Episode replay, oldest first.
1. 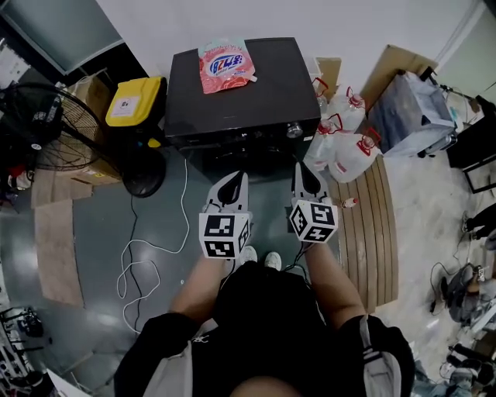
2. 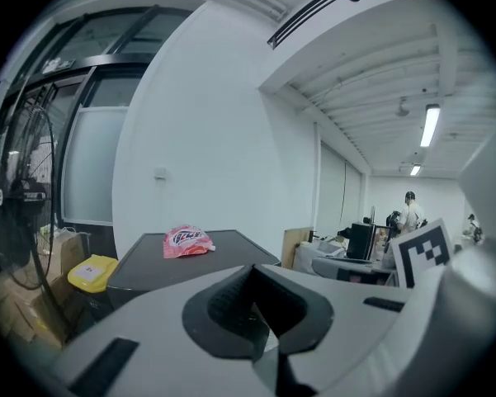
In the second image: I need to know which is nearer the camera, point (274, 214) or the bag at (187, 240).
The bag at (187, 240).
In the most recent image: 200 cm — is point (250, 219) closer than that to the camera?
Yes.
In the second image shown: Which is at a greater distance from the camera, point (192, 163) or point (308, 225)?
Point (308, 225).
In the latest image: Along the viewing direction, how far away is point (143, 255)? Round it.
38 cm.
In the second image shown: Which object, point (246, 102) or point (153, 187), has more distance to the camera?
Point (246, 102).
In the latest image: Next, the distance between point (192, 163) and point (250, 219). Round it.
75 cm.
